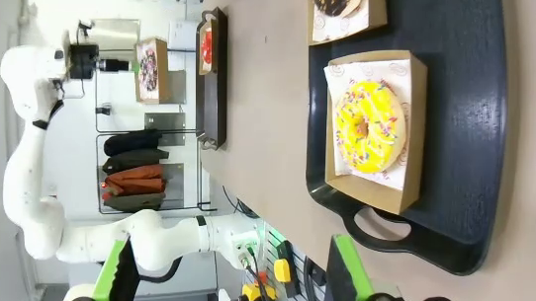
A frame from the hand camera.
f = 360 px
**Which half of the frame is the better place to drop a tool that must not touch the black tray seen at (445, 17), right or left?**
left

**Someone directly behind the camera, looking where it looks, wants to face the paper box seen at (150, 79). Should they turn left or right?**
left

